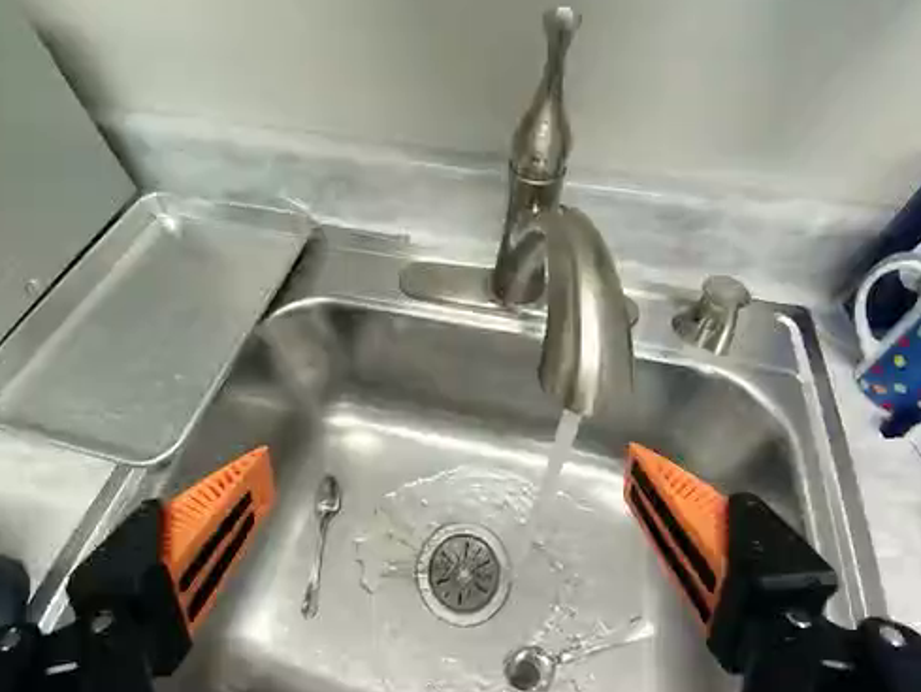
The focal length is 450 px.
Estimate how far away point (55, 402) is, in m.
0.422
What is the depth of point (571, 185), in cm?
46.5
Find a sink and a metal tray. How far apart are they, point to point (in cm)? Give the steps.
Sink: at (319, 687), depth: about 47.6 cm
Metal tray: at (134, 329), depth: about 47.0 cm
Gap in the image plane: about 42.7 cm
Depth gap = 47.6 - 47.0 = 0.6 cm
Total distance = sqrt(gap in the image plane^2 + depth gap^2) = sqrt(42.7^2 + 0.6^2) = 42.7 cm
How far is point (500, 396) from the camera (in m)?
0.549
